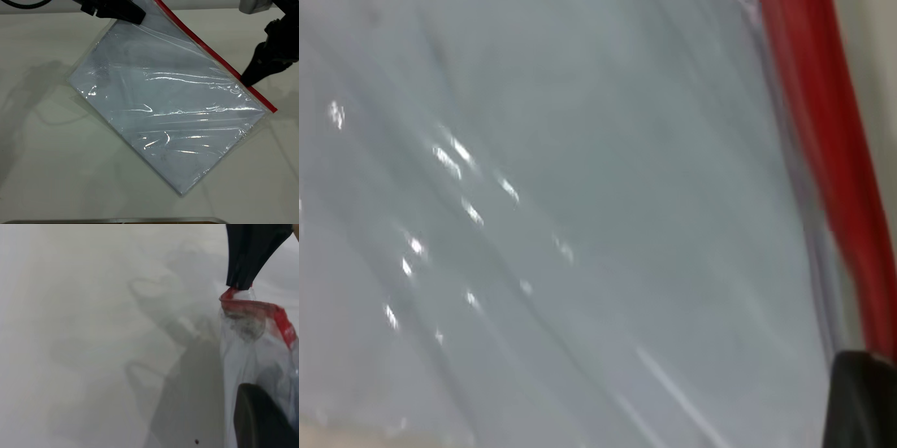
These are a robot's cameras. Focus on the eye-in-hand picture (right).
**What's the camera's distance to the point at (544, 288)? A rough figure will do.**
about 236 mm

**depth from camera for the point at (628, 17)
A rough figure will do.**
about 223 mm

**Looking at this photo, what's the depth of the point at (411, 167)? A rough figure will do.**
about 248 mm

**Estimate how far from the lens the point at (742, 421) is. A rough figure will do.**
about 215 mm

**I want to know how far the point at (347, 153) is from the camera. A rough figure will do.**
about 256 mm

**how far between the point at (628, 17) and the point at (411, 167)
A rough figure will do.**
about 83 mm

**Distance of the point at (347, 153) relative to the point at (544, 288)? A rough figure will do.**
about 80 mm

